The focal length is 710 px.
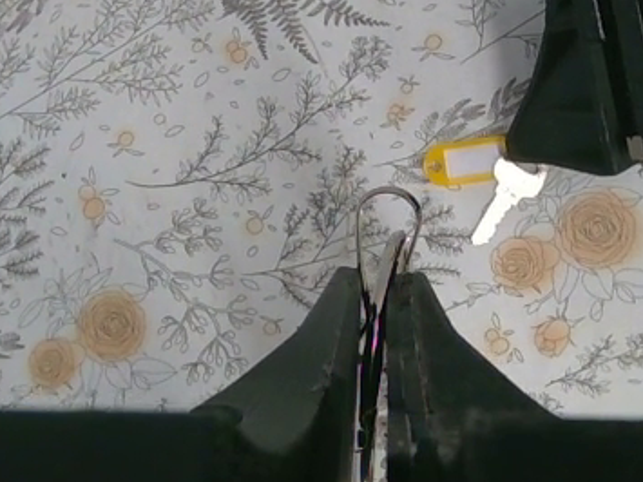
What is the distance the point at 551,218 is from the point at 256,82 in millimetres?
172

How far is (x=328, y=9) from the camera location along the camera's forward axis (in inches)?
14.73

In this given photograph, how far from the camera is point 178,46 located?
0.394 m

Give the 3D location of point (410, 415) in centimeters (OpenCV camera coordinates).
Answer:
(1.0, 1.9, 7.6)

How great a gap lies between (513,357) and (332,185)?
12.7cm

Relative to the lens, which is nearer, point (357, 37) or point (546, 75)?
point (546, 75)

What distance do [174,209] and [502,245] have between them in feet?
0.578

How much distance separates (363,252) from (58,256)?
0.563 ft

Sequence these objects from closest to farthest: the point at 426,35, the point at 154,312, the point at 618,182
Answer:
the point at 618,182, the point at 426,35, the point at 154,312

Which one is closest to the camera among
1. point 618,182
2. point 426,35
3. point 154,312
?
point 618,182

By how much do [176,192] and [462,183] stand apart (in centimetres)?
15.5

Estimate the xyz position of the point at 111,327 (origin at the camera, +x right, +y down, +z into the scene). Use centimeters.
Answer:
(-11.3, 4.6, 39.7)

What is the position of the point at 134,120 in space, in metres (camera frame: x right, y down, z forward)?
(-0.103, -0.067, 0.399)

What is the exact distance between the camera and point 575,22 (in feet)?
0.828

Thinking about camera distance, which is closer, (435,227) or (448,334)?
(448,334)

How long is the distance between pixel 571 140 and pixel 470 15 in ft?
0.347

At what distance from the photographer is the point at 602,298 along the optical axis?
33.7 cm

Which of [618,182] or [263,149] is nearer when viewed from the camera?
[618,182]

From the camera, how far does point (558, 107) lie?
0.287m

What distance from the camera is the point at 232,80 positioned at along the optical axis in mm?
386

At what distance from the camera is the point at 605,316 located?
33.6cm

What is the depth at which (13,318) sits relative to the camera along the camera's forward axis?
1.351 ft

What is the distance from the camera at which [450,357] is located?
0.095 meters
